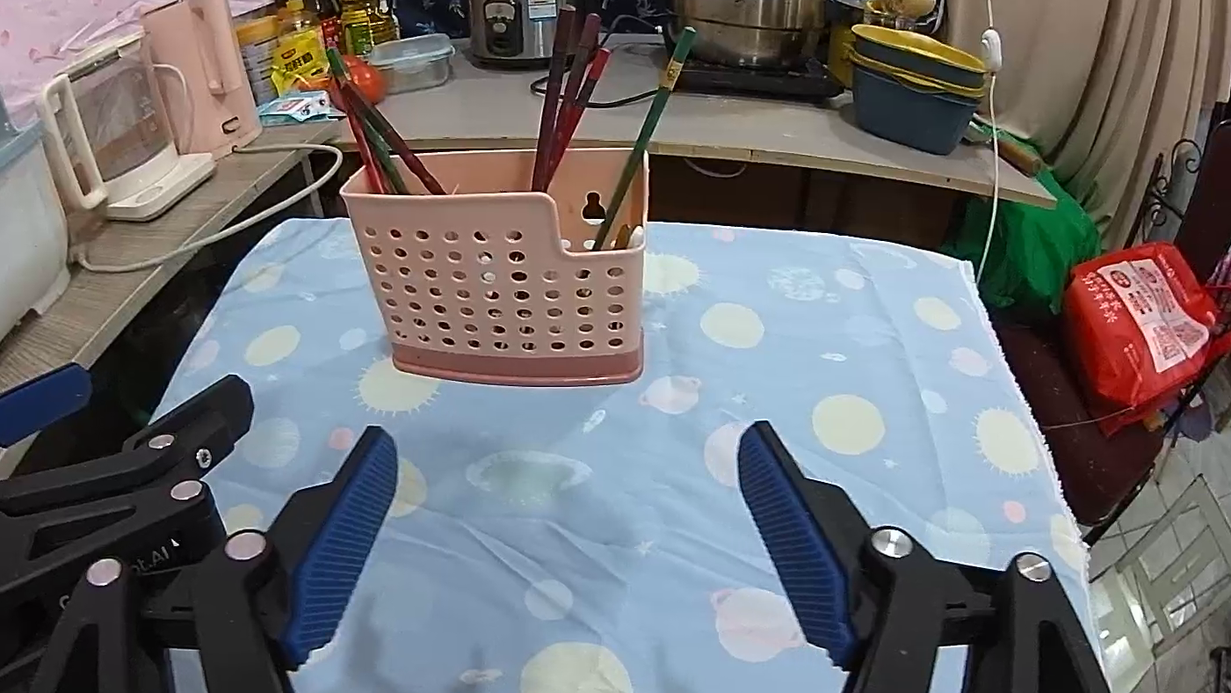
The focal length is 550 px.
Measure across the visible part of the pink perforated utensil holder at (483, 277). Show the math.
Real size ~ 15.9 cm
Edges: (491, 150), (495, 383)
Size in pixels = sqrt((495 - 491)**2 + (383 - 150)**2) = 233 px
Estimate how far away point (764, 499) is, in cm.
9.5
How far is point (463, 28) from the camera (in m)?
1.188
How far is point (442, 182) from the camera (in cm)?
35.6
